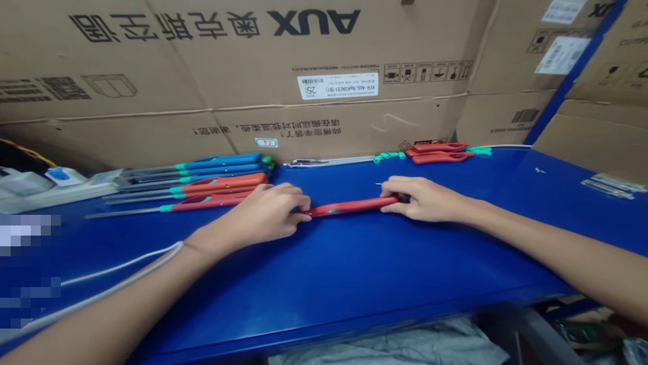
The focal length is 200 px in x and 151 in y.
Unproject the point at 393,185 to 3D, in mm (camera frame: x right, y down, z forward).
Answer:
(96, 5, 263)

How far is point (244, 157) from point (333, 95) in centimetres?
22.7

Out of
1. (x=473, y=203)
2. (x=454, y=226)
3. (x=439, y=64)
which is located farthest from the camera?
(x=439, y=64)

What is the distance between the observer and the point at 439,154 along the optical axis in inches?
16.95

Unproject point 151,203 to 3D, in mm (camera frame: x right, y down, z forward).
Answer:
(-306, 49, 428)

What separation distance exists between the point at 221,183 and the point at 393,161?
1.178 ft

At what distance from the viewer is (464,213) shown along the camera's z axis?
0.711 ft

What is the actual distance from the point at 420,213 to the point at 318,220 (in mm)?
148

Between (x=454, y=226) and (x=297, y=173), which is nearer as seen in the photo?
(x=454, y=226)

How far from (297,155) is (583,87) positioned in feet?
2.030

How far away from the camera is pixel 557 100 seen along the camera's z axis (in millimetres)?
369

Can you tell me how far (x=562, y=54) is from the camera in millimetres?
310

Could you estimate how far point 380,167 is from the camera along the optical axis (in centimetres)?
46.2

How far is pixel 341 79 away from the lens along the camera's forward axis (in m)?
0.350

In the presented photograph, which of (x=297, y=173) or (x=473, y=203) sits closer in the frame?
(x=473, y=203)

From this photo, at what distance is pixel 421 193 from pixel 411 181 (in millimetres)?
27

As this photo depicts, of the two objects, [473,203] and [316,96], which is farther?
[316,96]

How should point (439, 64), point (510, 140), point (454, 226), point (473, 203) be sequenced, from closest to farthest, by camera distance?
point (473, 203) → point (454, 226) → point (439, 64) → point (510, 140)

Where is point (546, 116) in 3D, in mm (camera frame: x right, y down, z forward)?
(539, -213, 400)

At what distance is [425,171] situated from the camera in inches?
17.47

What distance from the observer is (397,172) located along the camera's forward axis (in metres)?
0.455

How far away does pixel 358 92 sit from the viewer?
36.7 cm

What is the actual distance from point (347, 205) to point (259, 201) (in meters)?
0.117
